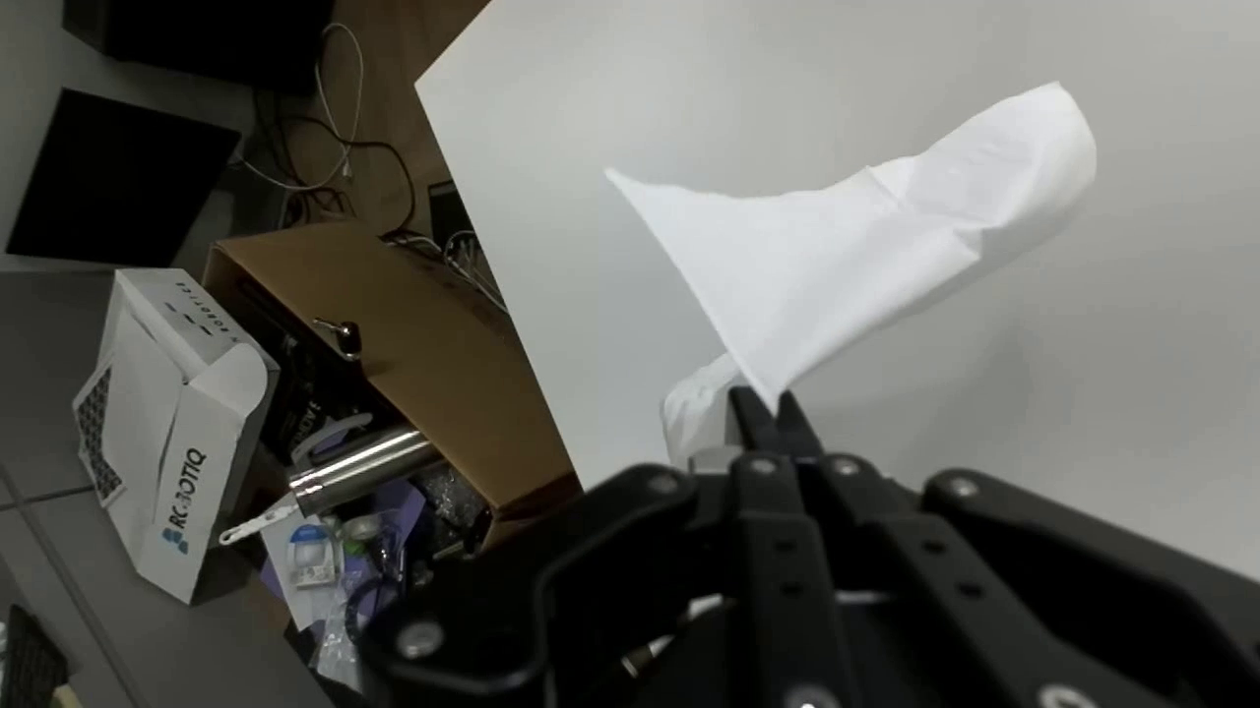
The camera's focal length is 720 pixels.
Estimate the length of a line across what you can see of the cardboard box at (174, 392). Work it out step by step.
Actual span ≈ 47.0 cm
Edge pixels: (125, 547), (206, 293)
Apparent span = √((206 − 125)² + (547 − 293)²) = 267 px
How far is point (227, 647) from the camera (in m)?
1.21
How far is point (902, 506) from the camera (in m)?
0.12
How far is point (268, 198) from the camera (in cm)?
197.0
